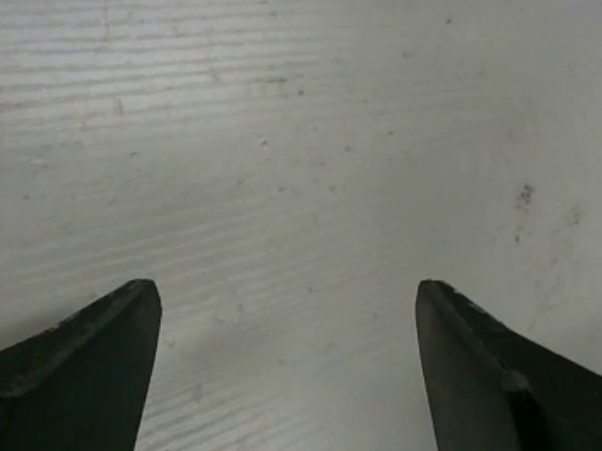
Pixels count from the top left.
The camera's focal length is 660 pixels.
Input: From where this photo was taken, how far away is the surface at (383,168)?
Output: About 22.6 cm from the camera.
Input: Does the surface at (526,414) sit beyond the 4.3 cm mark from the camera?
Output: Yes.
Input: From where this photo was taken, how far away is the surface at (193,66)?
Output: It's about 19.1 cm away.
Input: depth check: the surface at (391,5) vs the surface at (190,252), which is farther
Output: The surface at (391,5), it's more distant.
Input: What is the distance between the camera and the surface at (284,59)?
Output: Roughly 20.6 cm.
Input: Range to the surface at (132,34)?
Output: 18.1 cm from the camera.
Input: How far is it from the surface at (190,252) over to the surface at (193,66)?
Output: Close to 5.4 cm.
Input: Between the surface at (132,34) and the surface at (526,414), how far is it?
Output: 14.8 cm
